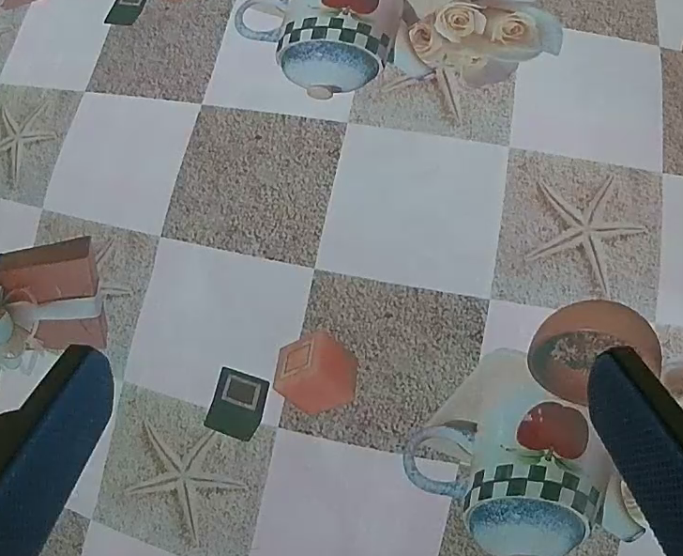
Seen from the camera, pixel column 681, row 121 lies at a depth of 0.210 m.
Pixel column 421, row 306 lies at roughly 0.213 m from the camera.
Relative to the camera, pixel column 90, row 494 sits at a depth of 0.213 m.
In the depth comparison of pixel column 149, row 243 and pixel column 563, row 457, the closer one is pixel column 563, row 457.
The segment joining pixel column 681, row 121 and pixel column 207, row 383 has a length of 0.224 m.
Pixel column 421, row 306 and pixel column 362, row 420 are 0.047 m apart.
